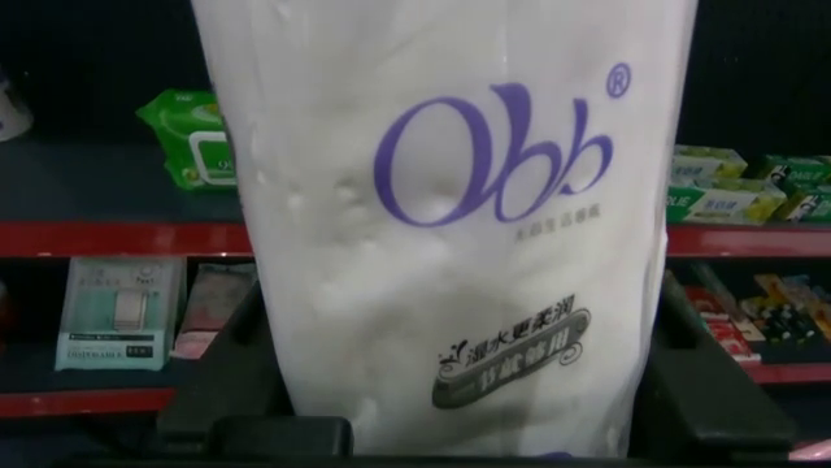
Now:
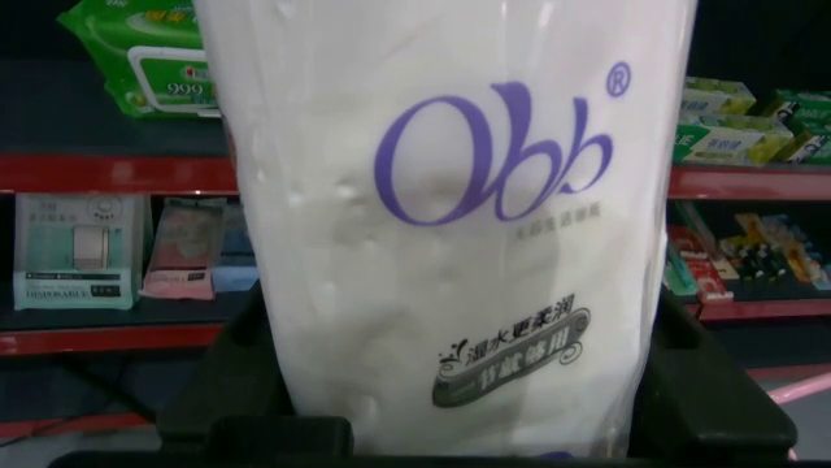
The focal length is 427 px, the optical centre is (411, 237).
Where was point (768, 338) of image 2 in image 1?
[811, 408]
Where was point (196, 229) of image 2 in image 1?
[226, 293]
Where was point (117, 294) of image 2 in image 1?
[150, 355]
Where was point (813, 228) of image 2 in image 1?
out of view
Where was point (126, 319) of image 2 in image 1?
[156, 379]
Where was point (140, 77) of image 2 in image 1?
[197, 156]
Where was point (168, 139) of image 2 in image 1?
[215, 208]
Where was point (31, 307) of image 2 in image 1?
[70, 367]
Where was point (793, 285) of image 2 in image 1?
[824, 347]
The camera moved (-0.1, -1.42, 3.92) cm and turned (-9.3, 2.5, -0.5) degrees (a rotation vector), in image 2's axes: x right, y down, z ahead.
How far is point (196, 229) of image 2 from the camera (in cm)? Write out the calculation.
Match in image 1: (226, 293)
Lens distortion: small
Corrected for the turn = (226, 293) rotated by (9.3, -2.5, 0.5) degrees = (205, 222)
Parallax in x = 205 - 196 = 9 px, too small to triangulate
Estimated depth ≈ 81.6 cm
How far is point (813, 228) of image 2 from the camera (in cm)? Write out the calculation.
Match in image 1: out of view, so can't triangulate
Estimated depth ≈ 105.0 cm
